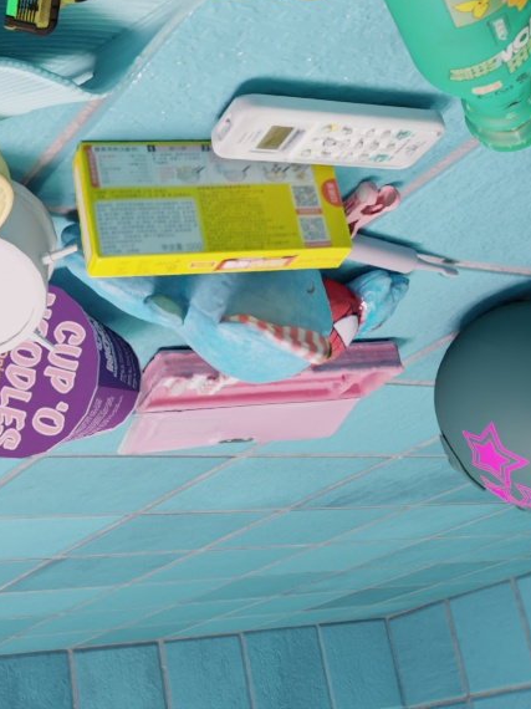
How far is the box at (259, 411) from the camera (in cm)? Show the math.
Opposite edges: (140, 385), (398, 374)
Physical span across the line of sight ≈ 23.9 cm
Span in the image = √((398 − 140)² + (385 − 374)²) = 258 px
Focal length ≈ 1140 px
Depth = focal length × physical span ÷ span in the image = 1140 × 23.9 ÷ 258 = 105.6 cm
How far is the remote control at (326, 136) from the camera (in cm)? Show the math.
Opposite edges: (215, 123), (438, 139)
Physical span across the line of sight ≈ 12.7 cm
Span in the image = √((438 − 215)² + (139 − 123)²) = 224 px
Depth = focal length × physical span ÷ span in the image = 1140 × 12.7 ÷ 224 = 64.6 cm
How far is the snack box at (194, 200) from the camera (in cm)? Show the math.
Opposite edges: (77, 211), (342, 200)
Physical span across the line of sight ≈ 15.1 cm
Span in the image = √((342 − 77)² + (211 − 200)²) = 265 px
Depth = focal length × physical span ÷ span in the image = 1140 × 15.1 ÷ 265 = 65.0 cm
